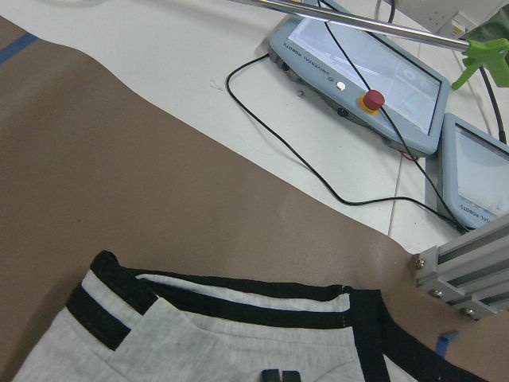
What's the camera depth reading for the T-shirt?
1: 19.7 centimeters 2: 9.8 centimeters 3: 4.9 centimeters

1

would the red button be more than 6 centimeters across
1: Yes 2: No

2

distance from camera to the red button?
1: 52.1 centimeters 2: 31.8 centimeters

1

